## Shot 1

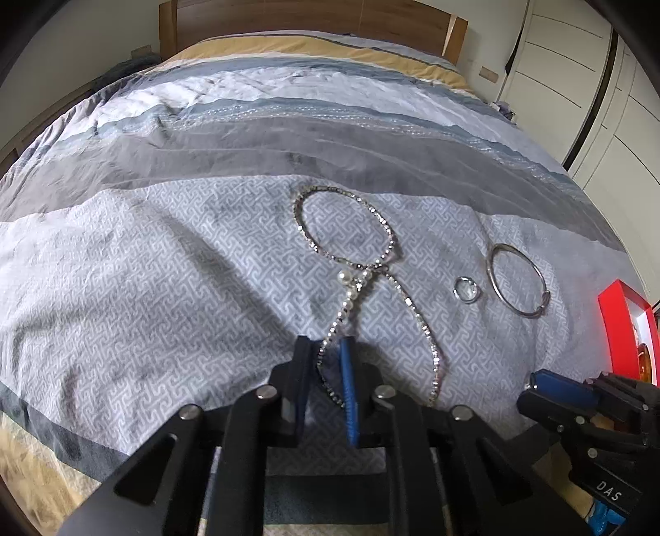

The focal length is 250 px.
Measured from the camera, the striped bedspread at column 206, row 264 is 122 mm away.
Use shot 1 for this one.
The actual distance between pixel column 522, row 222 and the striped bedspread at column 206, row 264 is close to 274 mm.
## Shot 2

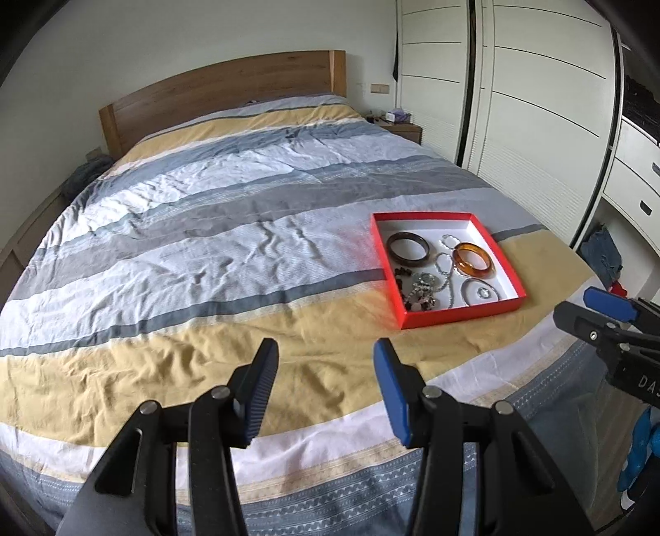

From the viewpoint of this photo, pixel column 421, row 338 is 284 mm away.
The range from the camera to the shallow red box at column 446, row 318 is 291 mm.
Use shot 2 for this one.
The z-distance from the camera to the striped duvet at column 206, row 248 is 419 mm.
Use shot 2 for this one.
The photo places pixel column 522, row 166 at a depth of 926 mm.
